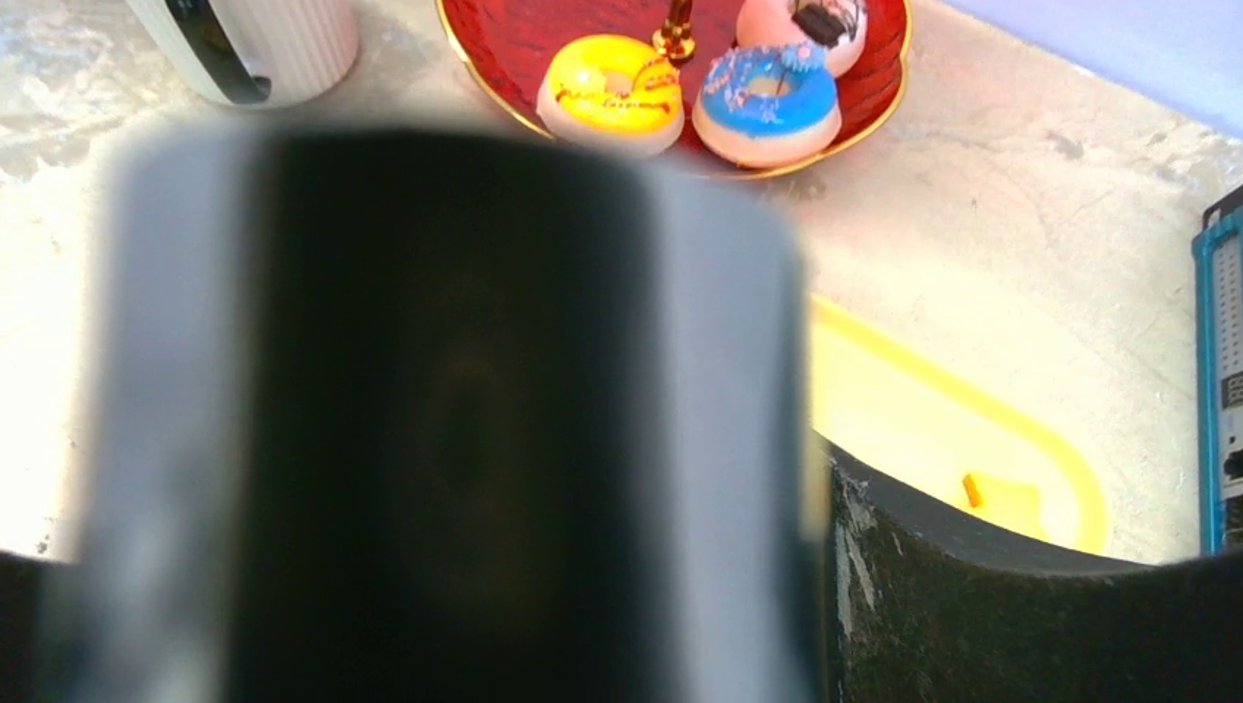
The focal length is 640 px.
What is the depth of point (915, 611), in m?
0.075
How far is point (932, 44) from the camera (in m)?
0.373
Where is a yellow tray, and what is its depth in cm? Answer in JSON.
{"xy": [934, 432], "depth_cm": 26.4}
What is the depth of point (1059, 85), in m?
0.369
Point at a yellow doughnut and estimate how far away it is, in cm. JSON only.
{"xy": [610, 91], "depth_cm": 28.2}
